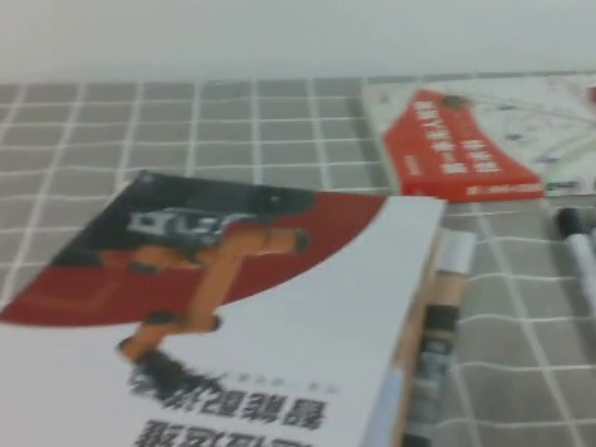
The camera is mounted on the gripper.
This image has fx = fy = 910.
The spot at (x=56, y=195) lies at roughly 0.630m from the camera.
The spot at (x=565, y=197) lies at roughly 0.613m from the camera.
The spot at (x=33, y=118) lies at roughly 0.740m from the camera.
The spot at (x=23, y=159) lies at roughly 0.679m from the camera.
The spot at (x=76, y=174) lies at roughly 0.656m from the camera.
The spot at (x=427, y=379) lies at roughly 0.456m from the camera.
